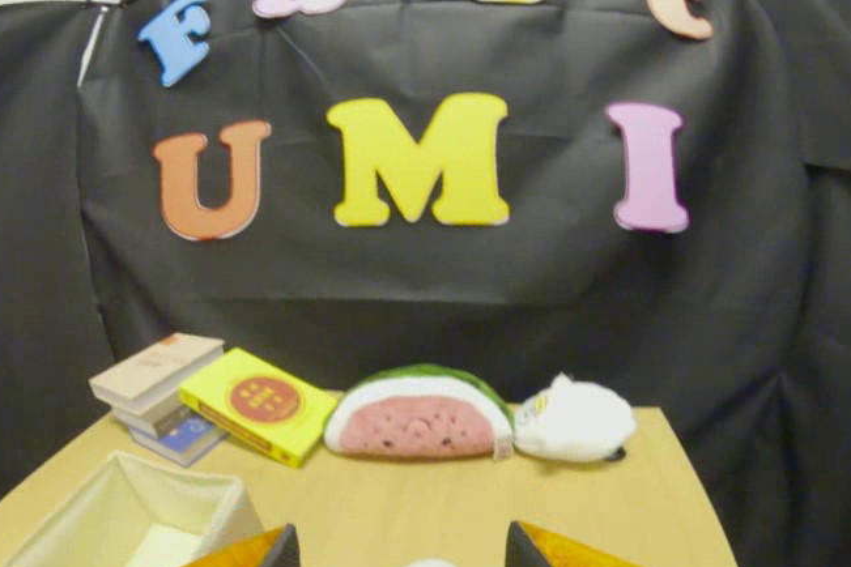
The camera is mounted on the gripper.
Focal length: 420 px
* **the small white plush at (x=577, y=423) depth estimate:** 59.0cm
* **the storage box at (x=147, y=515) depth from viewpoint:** 43.7cm
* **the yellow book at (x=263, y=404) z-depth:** 68.3cm
